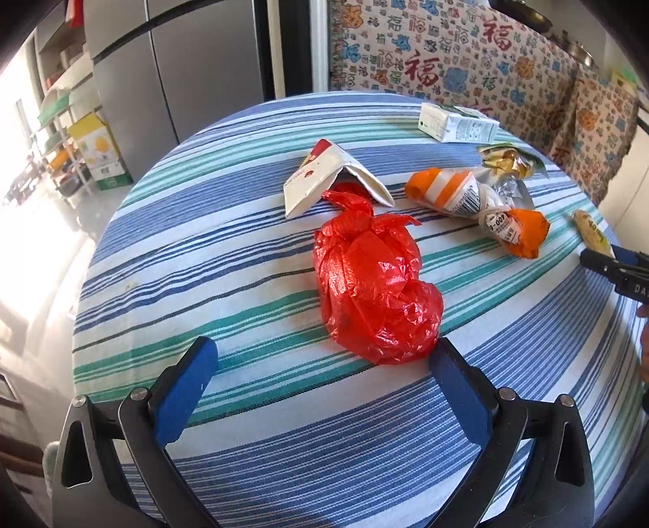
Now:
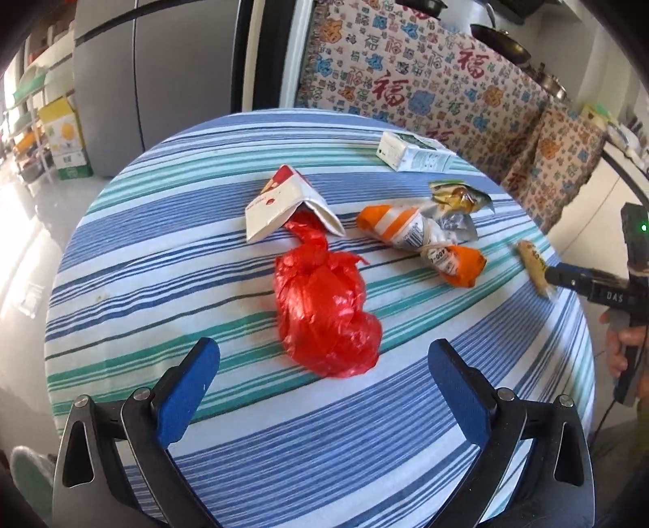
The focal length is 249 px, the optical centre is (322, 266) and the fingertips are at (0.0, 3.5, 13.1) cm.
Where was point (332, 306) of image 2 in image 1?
[378, 274]
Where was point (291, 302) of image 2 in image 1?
[331, 275]
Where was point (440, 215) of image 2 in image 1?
[494, 181]
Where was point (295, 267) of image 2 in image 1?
[335, 236]
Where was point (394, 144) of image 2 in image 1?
[435, 115]
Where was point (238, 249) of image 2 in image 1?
[276, 226]
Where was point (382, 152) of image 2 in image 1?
[424, 125]
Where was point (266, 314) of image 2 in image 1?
[308, 294]
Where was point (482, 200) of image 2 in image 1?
[534, 165]
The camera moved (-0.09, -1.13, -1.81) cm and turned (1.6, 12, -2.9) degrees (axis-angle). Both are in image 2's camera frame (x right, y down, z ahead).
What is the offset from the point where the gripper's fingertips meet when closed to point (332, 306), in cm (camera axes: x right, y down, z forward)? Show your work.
Match in image 1: (378, 274)
Lens distortion: small
With the camera's turn undone = (378, 274) rotated by (-1.6, -12, 2.9) degrees = (324, 282)
Parallax in y = 282 - 306 = -24 px
Pixels from centre = 282 - 266 = 16 px
Depth = (focal length × move down - pixels from centre × move ahead) / parallax = (249 × (-1.13) - 16 × (-1.81)) / (-24) = (-281.37 - (-28.96)) / (-24) = -252.41 / (-24) = 10.5 cm
Right of the camera = (x - centre x) × depth / focal length = (332 - 322) × 10.5 / 249 = 0.4 cm
Down from the camera = (y - centre y) × depth / focal length = (306 - 266) × 10.5 / 249 = 1.7 cm
Offset = (right, down, depth) - fingertips = (0.4, 1.7, 10.5) - (0.0, 3.5, 13.1) = (0.4, -1.8, -2.6) cm
Between the fingers? no
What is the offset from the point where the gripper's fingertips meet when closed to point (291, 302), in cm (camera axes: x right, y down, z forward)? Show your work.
Match in image 1: (331, 275)
Lens distortion: small
With the camera's turn undone = (331, 275) rotated by (-1.6, -12, 2.9) degrees = (278, 281)
Parallax in y = 281 - 302 = -21 px
Pixels from centre = 281 - 266 = 15 px
Depth = (focal length × move down - pixels from centre × move ahead) / parallax = (249 × (-1.13) - 15 × (-1.81)) / (-21) = (-281.37 - (-27.15)) / (-21) = -254.22 / (-21) = 12.1 cm
Right of the camera = (x - centre x) × depth / focal length = (291 - 322) × 12.1 / 249 = -1.5 cm
Down from the camera = (y - centre y) × depth / focal length = (302 - 266) × 12.1 / 249 = 1.7 cm
Offset = (right, down, depth) - fingertips = (-1.5, 1.7, 12.1) - (0.0, 3.5, 13.1) = (-1.5, -1.8, -1.0) cm
Between the fingers? no
